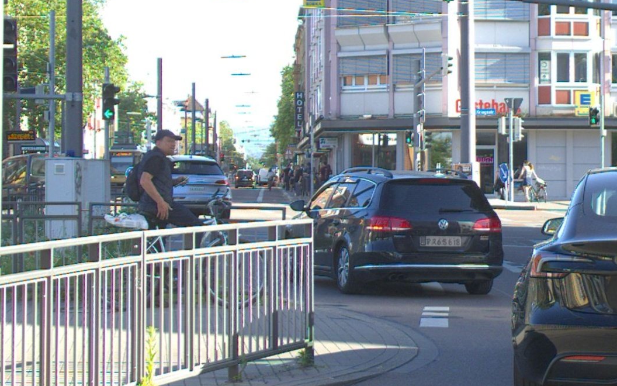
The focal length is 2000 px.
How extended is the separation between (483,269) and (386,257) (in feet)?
3.56

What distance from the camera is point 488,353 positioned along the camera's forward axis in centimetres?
1540

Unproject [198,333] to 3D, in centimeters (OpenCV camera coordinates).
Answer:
(-64, 80, 1164)

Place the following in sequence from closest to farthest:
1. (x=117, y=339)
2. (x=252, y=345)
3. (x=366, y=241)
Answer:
(x=117, y=339)
(x=252, y=345)
(x=366, y=241)

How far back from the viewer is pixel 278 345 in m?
12.8

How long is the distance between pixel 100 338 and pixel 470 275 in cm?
1205

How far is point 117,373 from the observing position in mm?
10364

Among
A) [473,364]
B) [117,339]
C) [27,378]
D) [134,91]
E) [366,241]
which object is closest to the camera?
[27,378]

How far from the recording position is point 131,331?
10.6 m

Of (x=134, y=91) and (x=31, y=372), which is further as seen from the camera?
(x=134, y=91)

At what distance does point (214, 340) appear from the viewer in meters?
11.8

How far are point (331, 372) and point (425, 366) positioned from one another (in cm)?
101

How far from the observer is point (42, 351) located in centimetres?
931

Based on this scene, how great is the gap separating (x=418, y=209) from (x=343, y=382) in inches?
354

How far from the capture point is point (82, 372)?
32.4ft

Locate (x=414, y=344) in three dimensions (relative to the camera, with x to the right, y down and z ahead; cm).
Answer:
(85, 121, 1610)

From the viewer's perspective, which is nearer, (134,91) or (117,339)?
(117,339)

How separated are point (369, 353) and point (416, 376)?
54.9 inches

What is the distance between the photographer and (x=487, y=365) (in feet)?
48.5

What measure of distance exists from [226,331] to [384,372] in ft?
6.74

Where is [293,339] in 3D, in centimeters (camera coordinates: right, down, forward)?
(-10, 94, 1301)

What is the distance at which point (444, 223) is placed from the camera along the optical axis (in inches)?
859

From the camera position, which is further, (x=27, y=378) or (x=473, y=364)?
(x=473, y=364)
